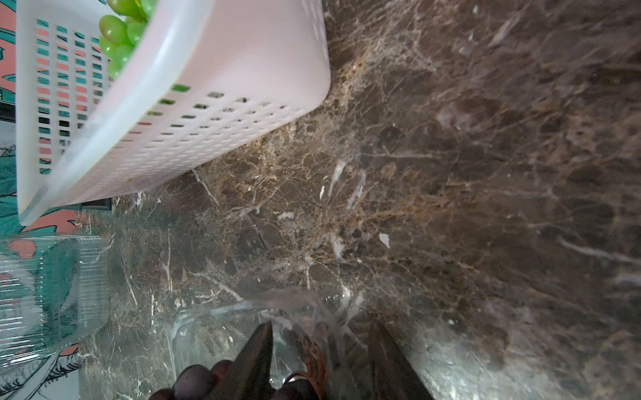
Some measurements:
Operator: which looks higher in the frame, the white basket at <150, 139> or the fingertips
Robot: The white basket at <150, 139>
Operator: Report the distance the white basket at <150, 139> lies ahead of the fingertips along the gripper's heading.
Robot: 2.0 inches
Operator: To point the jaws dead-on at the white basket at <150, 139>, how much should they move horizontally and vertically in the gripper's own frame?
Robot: Left: 3.3 inches, up: 2.6 inches
